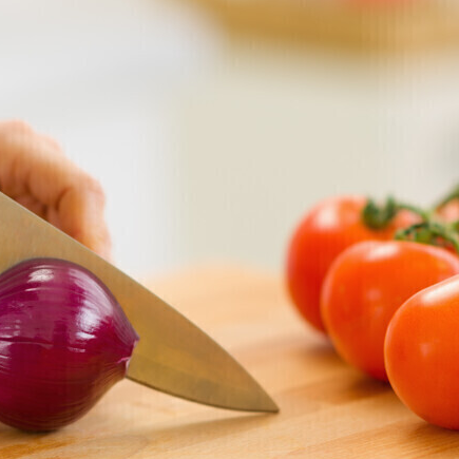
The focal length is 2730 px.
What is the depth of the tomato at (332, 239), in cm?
111.3
